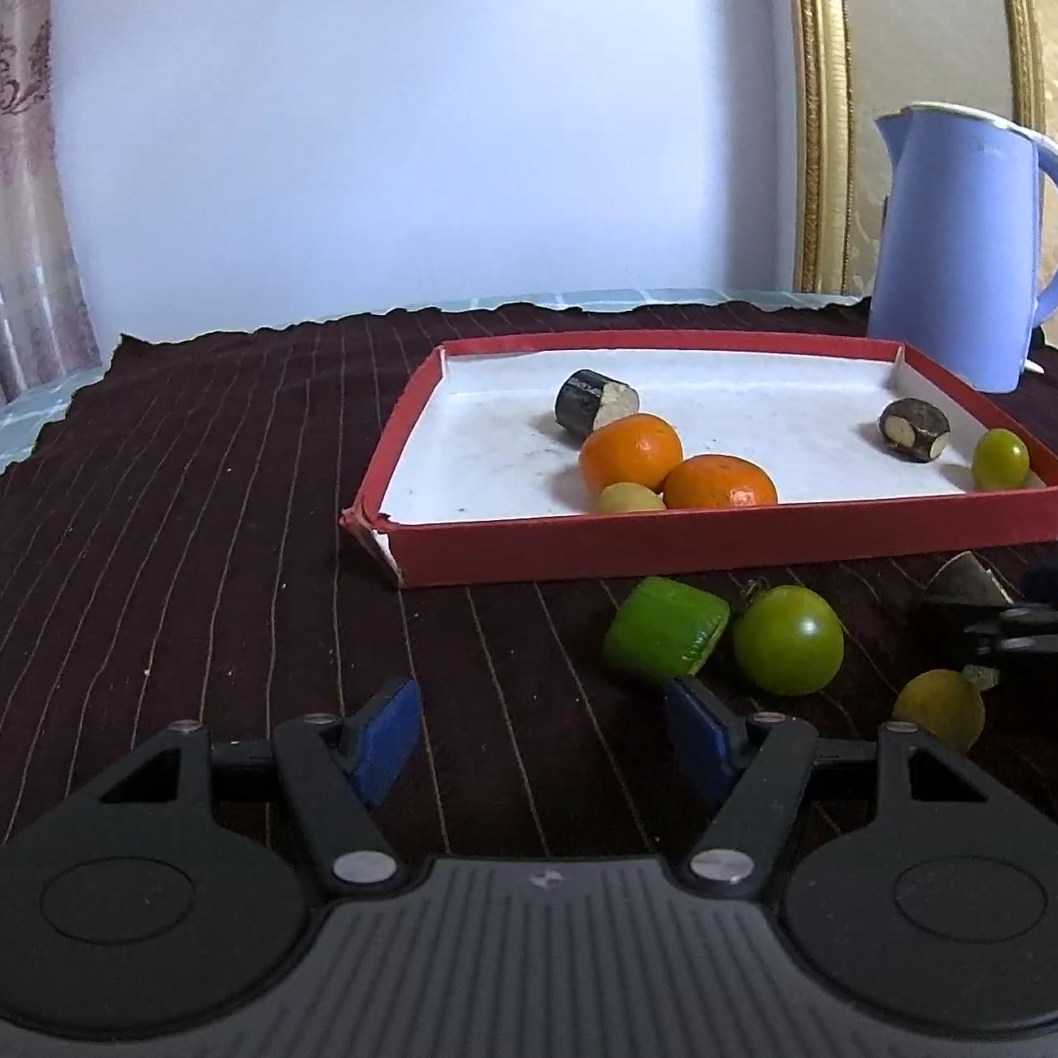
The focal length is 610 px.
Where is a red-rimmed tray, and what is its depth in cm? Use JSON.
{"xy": [471, 490], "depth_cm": 27.5}
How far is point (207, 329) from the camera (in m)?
0.883
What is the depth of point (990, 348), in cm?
37.3
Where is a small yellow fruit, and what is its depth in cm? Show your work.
Position in the image: (621, 497)
Opposite edges: (597, 499), (657, 494)
Span in the image = √((657 − 597)² + (499 − 494)²) = 60 px
True span ≈ 2.2 cm
Depth = focal length × true span / span in the image = 610 × 2.2 / 60 = 22.4 cm
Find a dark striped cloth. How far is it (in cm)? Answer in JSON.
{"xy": [159, 567], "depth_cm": 23.7}
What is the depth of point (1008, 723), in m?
0.148
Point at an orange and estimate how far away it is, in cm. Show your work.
Position in the image: (639, 449)
Opposite edges: (579, 456), (681, 449)
Span in the image = √((681 − 579)² + (456 − 449)²) = 102 px
True span ≈ 4.1 cm
Depth = focal length × true span / span in the image = 610 × 4.1 / 102 = 24.5 cm
